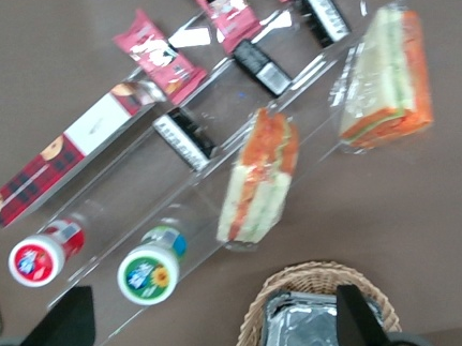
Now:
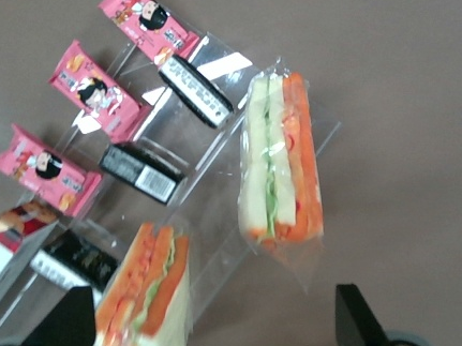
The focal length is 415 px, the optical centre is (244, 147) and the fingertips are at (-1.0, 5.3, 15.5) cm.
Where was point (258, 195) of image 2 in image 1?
[391, 86]
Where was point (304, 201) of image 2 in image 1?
[420, 100]
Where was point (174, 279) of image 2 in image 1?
[292, 147]
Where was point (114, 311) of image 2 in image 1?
[254, 155]
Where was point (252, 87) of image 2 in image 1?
[379, 13]
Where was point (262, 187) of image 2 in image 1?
[392, 82]
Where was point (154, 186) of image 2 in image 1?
[273, 80]
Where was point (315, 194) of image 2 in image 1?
[427, 98]
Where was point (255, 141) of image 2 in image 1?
[383, 51]
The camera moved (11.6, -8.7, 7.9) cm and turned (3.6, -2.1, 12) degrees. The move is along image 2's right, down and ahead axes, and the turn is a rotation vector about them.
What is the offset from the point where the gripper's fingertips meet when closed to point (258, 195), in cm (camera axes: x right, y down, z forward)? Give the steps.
Same point in image 1: (391, 86)
Lens distortion: small
Without the rotation = (391, 86) rotated by (-3.6, 2.1, -12) degrees = (393, 81)
Shift in x = 393 − 258 = 135 px
Pixels from centre = 393 − 244 = 149 px
Depth = (focal length × move right − pixels from centre × move ahead) / shift = (415 × 11.6 − 149 × 7.9) / 135 = (4814 − 1177.1) / 135 = 3636.9 / 135 = 26.9 cm
Right of the camera = (x − centre x) × depth / focal length = (258 − 244) × 26.9 / 415 = 0.9 cm
Down from the camera = (y − centre y) × depth / focal length = (195 − 147) × 26.9 / 415 = 3.1 cm
From the fingertips = (right, down, depth) − fingertips = (0.9, 3.1, 26.9) − (-1.0, 5.3, 15.5) = (1.9, -2.2, 11.4) cm
Is that point where the fingertips would close? no
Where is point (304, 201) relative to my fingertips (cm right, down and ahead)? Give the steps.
Same point in image 1: (420, 100)
Lens distortion: small
Without the rotation = (420, 100) rotated by (-3.6, 2.1, -12) degrees = (426, 88)
Shift in x = 426 − 304 = 122 px
Pixels from centre = 426 − 244 = 182 px
Depth = (focal length × move right − pixels from centre × move ahead) / shift = (415 × 11.6 − 182 × 7.9) / 122 = (4814 − 1437.8) / 122 = 3376.2 / 122 = 27.7 cm
Right of the camera = (x − centre x) × depth / focal length = (304 − 244) × 27.7 / 415 = 4.0 cm
Down from the camera = (y − centre y) × depth / focal length = (201 − 147) × 27.7 / 415 = 3.6 cm
From the fingertips = (right, down, depth) − fingertips = (4.0, 3.6, 27.7) − (-1.0, 5.3, 15.5) = (5.0, -1.7, 12.2) cm
Is that point where the fingertips would close? no
